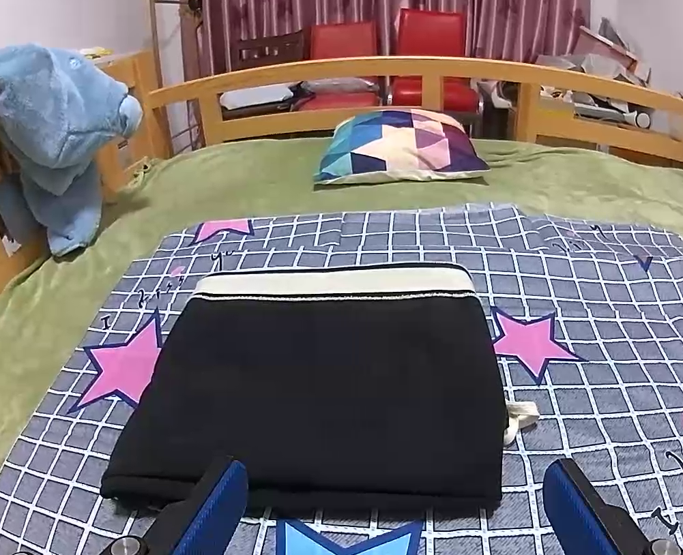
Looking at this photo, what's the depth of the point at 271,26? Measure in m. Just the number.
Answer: 2.106
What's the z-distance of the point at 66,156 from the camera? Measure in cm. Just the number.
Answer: 67.6
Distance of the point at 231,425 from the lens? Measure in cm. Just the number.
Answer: 32.0
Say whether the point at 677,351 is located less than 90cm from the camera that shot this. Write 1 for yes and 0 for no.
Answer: 1
